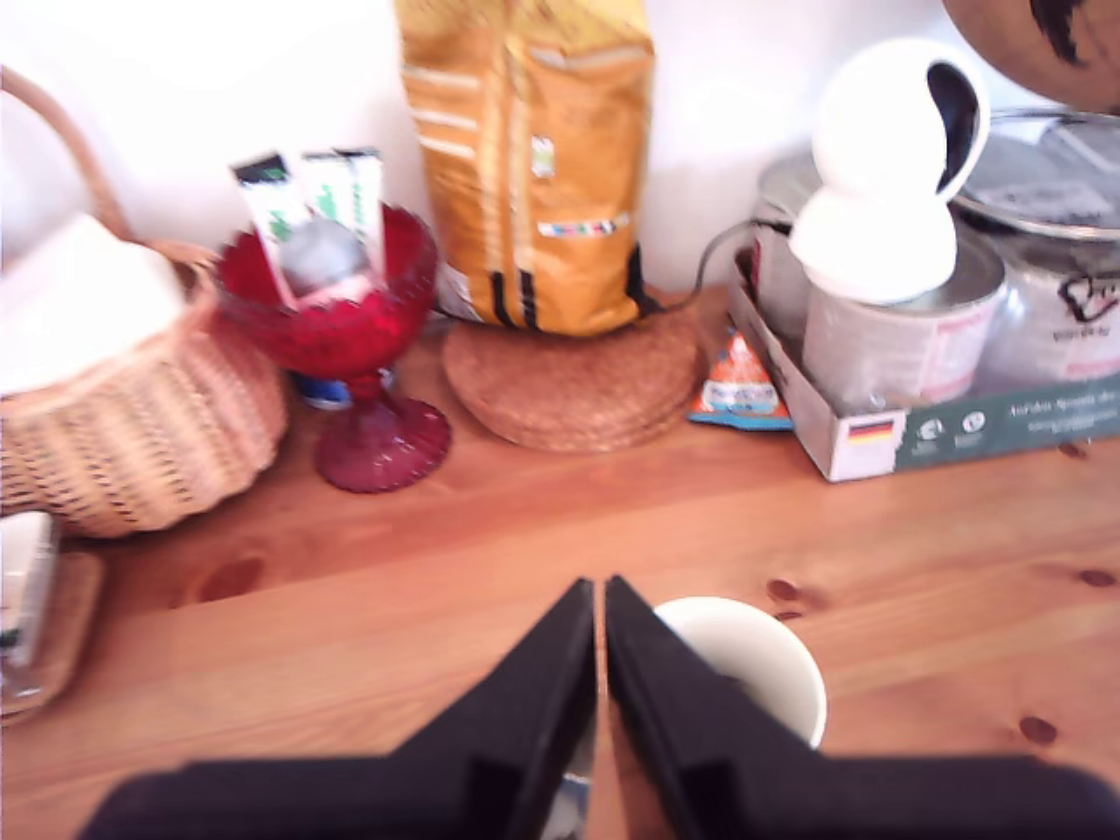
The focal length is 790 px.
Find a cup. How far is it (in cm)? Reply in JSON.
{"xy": [744, 643], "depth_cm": 33.4}
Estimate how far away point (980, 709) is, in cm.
37.9
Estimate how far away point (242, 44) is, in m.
0.482
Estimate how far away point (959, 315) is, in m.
0.428
